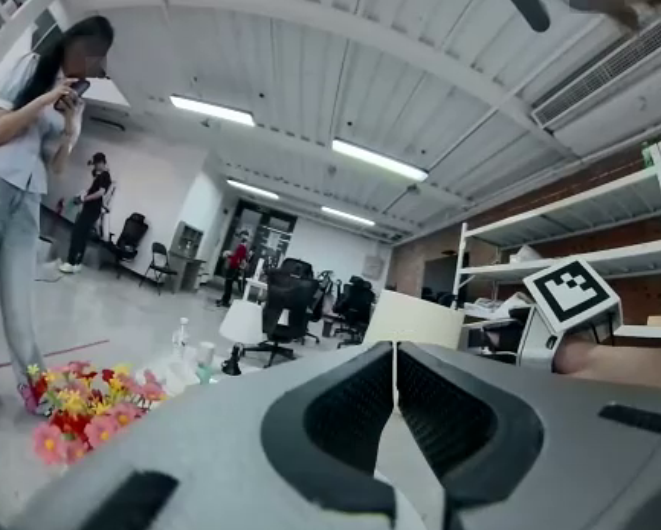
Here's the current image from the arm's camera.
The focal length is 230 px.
Is the surface at (561, 173) less than 120 cm out from the lens? no
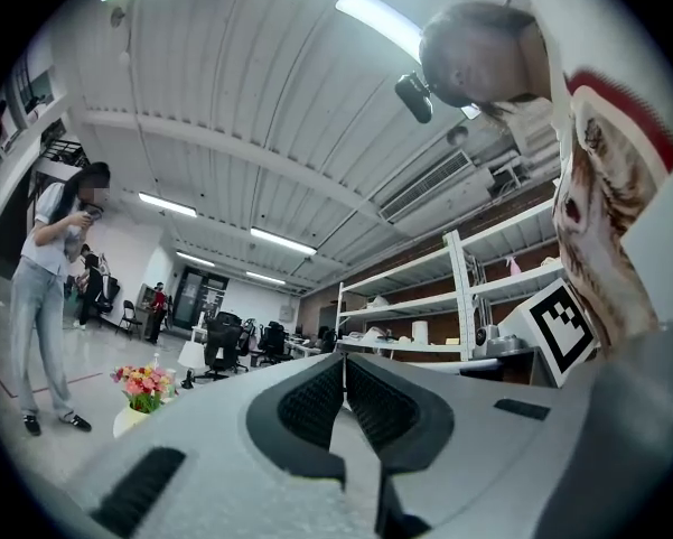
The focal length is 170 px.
Is the surface at (263, 203) less than 400 cm out from the lens? yes
